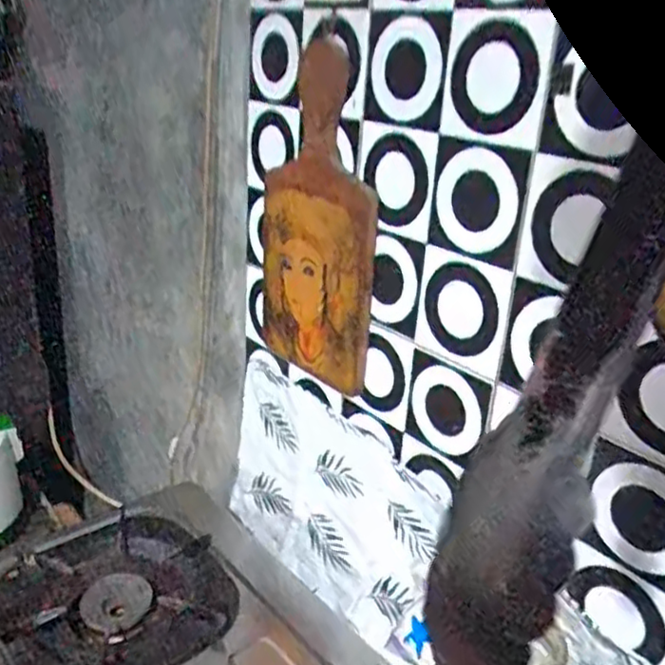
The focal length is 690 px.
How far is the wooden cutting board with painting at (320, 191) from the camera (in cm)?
76.5
